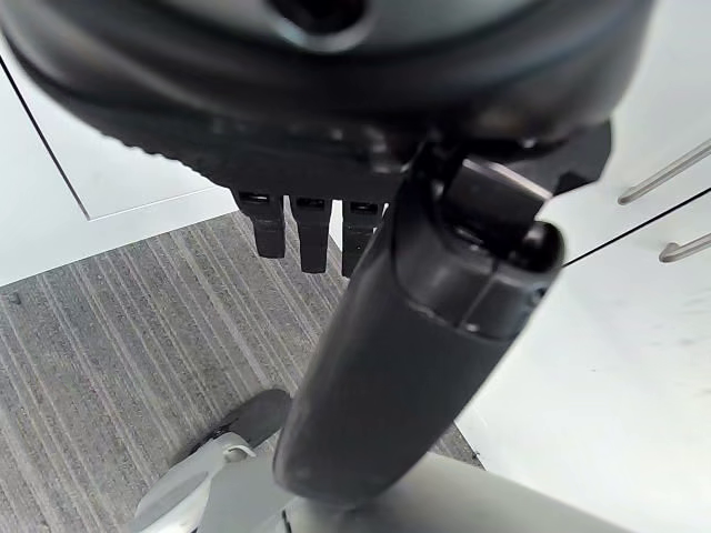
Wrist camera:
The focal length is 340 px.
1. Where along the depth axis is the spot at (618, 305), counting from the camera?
14.0 in
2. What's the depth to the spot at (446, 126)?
2.0 in
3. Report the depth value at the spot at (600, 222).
13.0 in
